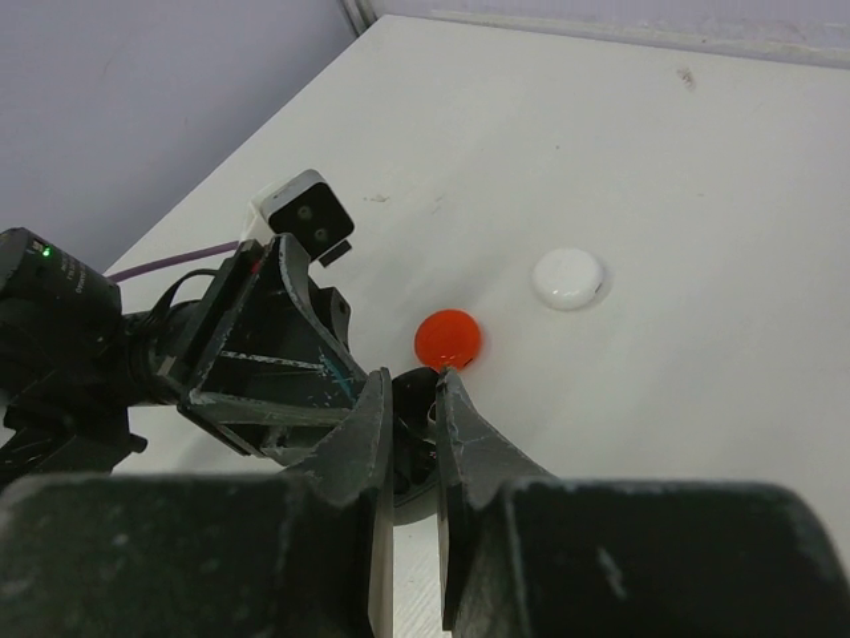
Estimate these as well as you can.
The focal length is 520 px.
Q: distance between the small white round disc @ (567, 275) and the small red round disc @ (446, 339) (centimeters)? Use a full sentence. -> The small white round disc @ (567, 275) and the small red round disc @ (446, 339) sit about 9.5 cm from each other.
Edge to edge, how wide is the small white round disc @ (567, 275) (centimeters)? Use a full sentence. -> Measured across, the small white round disc @ (567, 275) comes to 4.7 cm.
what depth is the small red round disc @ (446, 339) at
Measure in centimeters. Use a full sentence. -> Seen from the camera, the small red round disc @ (446, 339) lies at a depth of 36.7 cm.
